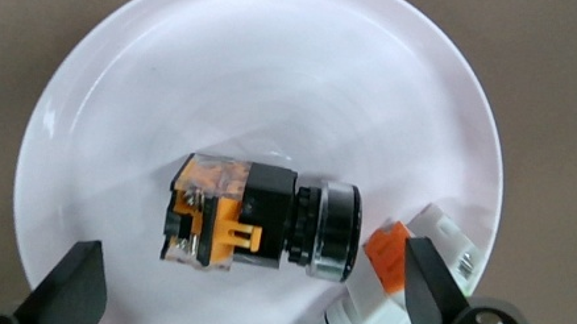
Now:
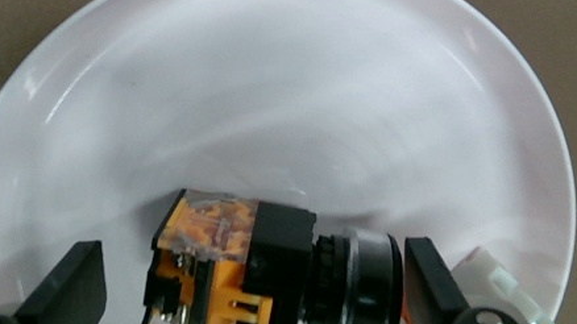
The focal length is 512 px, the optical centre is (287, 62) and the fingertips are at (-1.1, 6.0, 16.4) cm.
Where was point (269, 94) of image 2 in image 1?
[260, 78]
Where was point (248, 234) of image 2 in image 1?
[243, 182]
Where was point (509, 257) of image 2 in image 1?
[454, 210]
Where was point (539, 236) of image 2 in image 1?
[477, 193]
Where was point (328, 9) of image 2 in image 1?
[307, 12]
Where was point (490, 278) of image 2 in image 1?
[437, 225]
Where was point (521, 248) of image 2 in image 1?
[463, 203]
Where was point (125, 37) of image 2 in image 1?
[147, 33]
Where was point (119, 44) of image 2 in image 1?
[142, 38]
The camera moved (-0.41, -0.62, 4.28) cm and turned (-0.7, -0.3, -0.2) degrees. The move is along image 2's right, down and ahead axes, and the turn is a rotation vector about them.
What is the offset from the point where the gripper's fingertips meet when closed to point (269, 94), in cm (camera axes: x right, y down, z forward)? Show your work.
Same point in image 1: (260, 78)
Lens distortion: small
Without the rotation = (260, 78) rotated by (0.7, 0.3, 0.2) degrees = (263, 72)
Disparity in y = 72 - 94 = -22 px
Pixels from centre = 72 - 62 = 10 px
Depth = (focal length * move down - pixels from centre * move ahead) / disparity = (512 * (-0.62) - 10 * 4.28) / (-22) = (-317.44 - 42.8) / (-22) = -360.24 / (-22) = 16.4 cm
Right of the camera = (x - centre x) * depth / focal length = (269 - 287) * 16.4 / 512 = -0.6 cm
Down from the camera = (y - centre y) * depth / focal length = (94 - 62) * 16.4 / 512 = 1.0 cm
From the fingertips = (right, down, depth) - fingertips = (-0.6, 1.0, 16.4) - (-1.1, 6.0, 16.4) = (0.5, -5.0, 0.0) cm
Is that point where the fingertips would close? no
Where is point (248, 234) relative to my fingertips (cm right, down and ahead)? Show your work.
Same point in image 1: (243, 182)
Lens distortion: small
Without the rotation = (243, 182) rotated by (0.7, 0.3, 0.2) degrees = (245, 175)
Disparity in y = 175 - 234 = -59 px
Pixels from centre = 175 - 62 = 113 px
Depth = (focal length * move down - pixels from centre * move ahead) / disparity = (512 * (-0.62) - 113 * 4.28) / (-59) = (-317.44 - 483.64) / (-59) = -801.08 / (-59) = 13.6 cm
Right of the camera = (x - centre x) * depth / focal length = (248 - 287) * 13.6 / 512 = -1.0 cm
Down from the camera = (y - centre y) * depth / focal length = (234 - 62) * 13.6 / 512 = 4.6 cm
From the fingertips = (right, down, depth) - fingertips = (-1.0, 4.6, 13.6) - (-1.1, 6.0, 16.4) = (0.1, -1.4, -2.8) cm
Is that point where the fingertips would close? maybe
